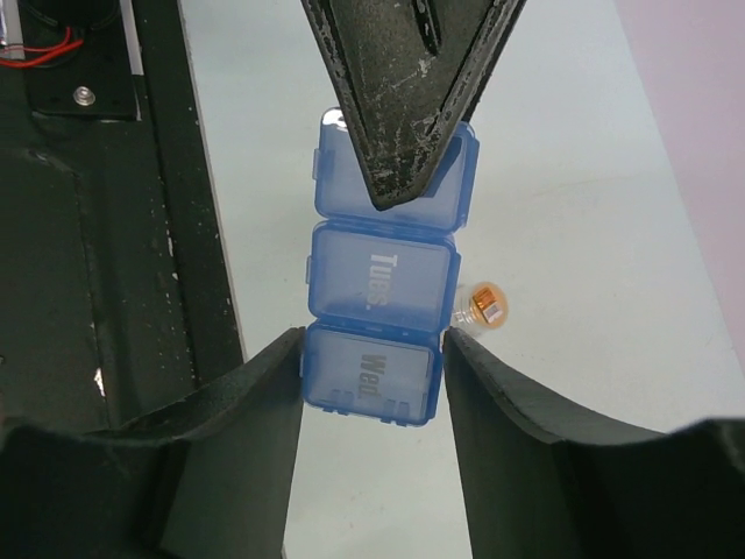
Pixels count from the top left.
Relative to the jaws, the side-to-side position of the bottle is 8.2 cm right.
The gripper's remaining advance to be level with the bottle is 12.8 cm.
